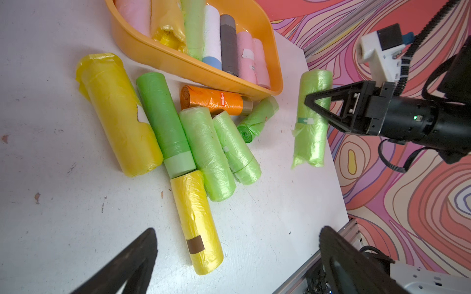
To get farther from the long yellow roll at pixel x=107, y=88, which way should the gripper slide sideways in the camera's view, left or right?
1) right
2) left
1
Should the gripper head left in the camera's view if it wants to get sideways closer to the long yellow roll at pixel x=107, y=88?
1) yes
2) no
1
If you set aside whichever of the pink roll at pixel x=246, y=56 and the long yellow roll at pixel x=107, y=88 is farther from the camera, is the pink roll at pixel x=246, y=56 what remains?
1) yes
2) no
2
